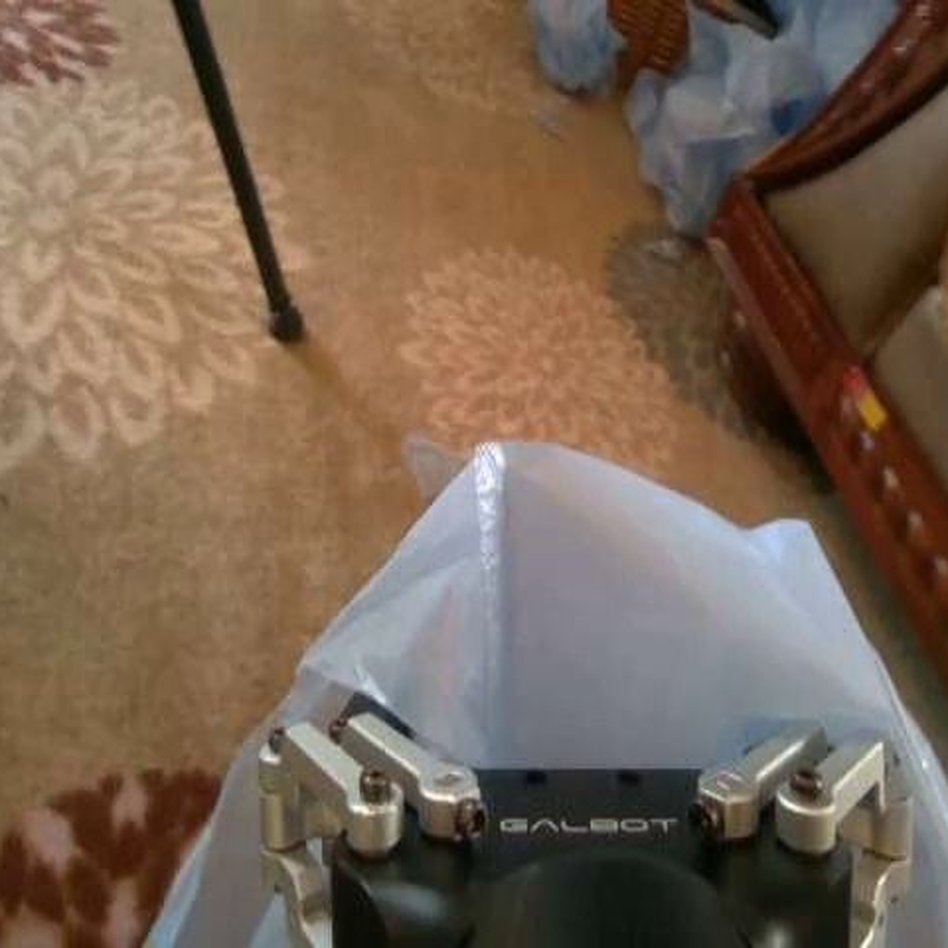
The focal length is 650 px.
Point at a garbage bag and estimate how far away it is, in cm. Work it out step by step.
Pixel: (577, 40)
Edge pixels: (536, 47), (619, 47)
Apparent span = 619 - 536 = 83 px
Physical span: about 15.3 cm
Distance from the camera = focal length * physical span / apparent span = 650 * 15.3 / 83 = 119.8 cm
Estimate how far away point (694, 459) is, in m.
0.760
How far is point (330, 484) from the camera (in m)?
0.558
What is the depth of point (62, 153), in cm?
63.3
